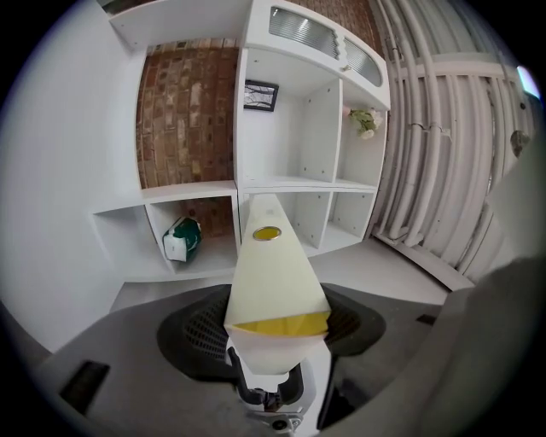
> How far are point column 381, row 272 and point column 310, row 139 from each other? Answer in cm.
Around 114.4 cm.
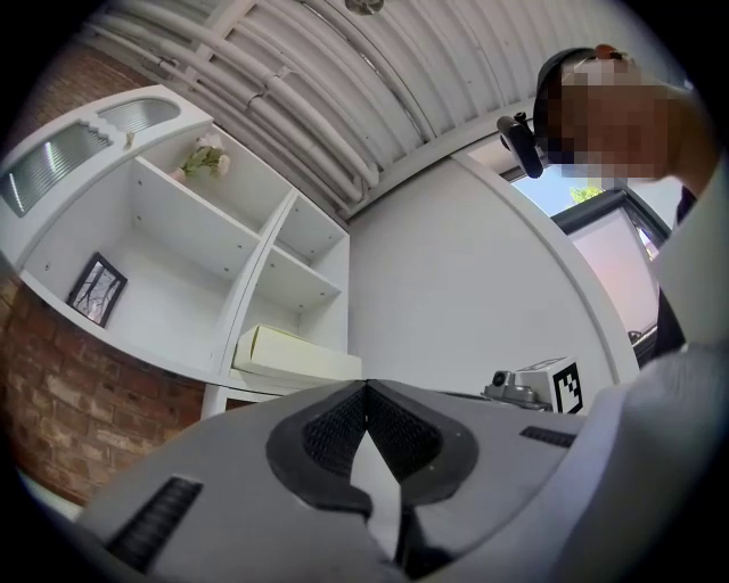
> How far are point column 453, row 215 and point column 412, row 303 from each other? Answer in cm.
Around 57.4 cm.
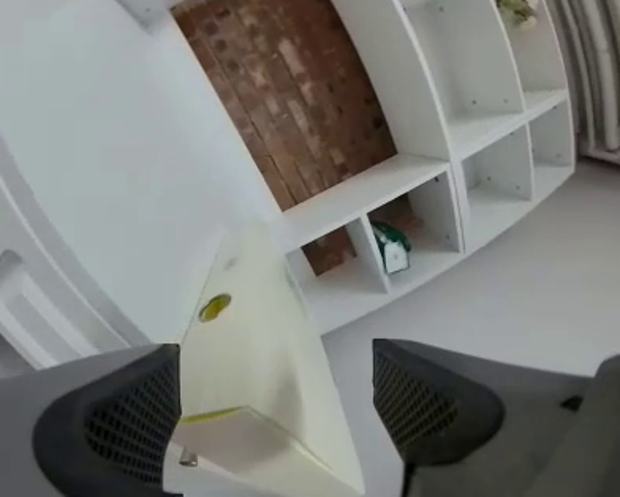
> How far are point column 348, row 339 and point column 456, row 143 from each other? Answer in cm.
Around 80.1 cm.
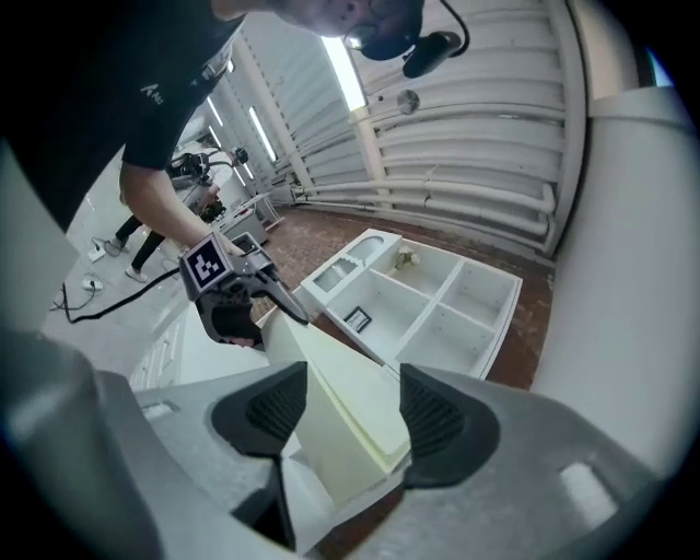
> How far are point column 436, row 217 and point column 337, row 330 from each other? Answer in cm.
Around 138.2 cm.
